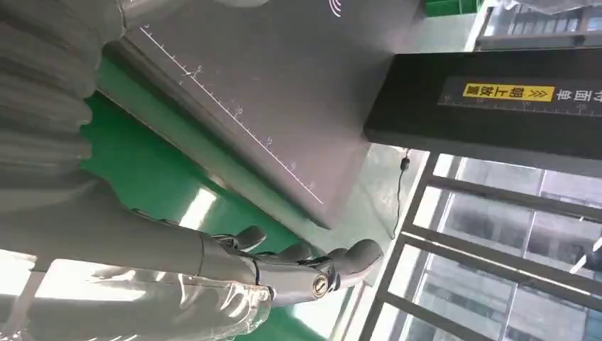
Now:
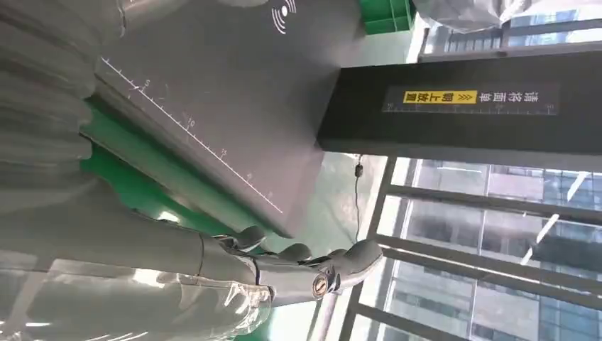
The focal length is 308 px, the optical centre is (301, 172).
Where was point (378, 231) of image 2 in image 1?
[415, 223]
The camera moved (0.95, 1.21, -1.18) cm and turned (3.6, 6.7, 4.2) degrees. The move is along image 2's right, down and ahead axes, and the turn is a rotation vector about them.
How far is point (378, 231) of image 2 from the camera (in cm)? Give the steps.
Match in image 1: (415, 223)
Lens distortion: small
Corrected for the turn = (415, 223) rotated by (-3.6, -6.7, -4.2) degrees = (381, 234)
Shift in x = 381 - 378 = 3 px, too small to triangulate
Depth by eye ≈ 253.0 cm
